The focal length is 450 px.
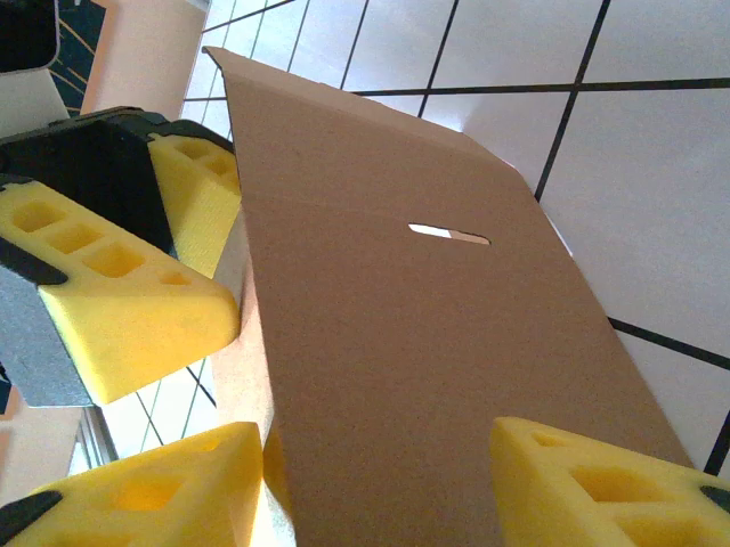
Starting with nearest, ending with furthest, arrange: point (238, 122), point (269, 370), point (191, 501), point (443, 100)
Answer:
point (191, 501)
point (269, 370)
point (238, 122)
point (443, 100)

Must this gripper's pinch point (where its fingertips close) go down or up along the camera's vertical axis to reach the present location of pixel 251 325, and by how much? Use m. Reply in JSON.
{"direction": "up", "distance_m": 0.023}

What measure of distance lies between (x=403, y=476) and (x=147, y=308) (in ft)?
0.220

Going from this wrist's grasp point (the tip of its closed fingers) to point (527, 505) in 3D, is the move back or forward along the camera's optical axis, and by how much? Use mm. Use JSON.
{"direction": "back", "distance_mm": 20}

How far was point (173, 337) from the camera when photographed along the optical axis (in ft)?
0.351

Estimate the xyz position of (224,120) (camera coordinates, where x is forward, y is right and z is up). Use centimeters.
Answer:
(53.2, -16.7, 18.8)

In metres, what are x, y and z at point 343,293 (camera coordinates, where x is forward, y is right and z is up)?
(0.117, -0.005, -0.004)

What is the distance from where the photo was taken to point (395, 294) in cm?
12.8

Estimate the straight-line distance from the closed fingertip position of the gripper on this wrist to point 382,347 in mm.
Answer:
27

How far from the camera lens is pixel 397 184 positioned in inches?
6.40

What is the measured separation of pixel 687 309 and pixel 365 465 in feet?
0.474

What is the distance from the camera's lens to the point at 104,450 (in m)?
0.680

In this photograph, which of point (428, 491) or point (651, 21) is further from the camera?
point (651, 21)

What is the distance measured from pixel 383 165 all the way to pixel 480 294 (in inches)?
2.30

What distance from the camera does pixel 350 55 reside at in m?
0.358

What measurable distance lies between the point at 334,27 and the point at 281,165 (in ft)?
1.000

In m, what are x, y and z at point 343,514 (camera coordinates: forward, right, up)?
(0.084, -0.004, -0.044)

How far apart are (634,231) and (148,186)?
7.44 inches

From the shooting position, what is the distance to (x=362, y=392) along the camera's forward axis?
0.102m

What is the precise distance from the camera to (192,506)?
0.202 feet

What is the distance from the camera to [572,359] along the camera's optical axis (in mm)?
156

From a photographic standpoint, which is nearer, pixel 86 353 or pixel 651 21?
pixel 86 353

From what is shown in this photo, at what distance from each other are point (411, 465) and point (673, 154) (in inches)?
6.53

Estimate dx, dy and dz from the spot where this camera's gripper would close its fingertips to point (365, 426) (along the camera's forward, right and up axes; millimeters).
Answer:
(4, -2, 2)

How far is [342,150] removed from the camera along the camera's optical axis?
158 millimetres

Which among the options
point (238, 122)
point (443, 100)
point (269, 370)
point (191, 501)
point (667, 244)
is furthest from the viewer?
point (443, 100)

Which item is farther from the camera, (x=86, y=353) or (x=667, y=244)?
(x=667, y=244)
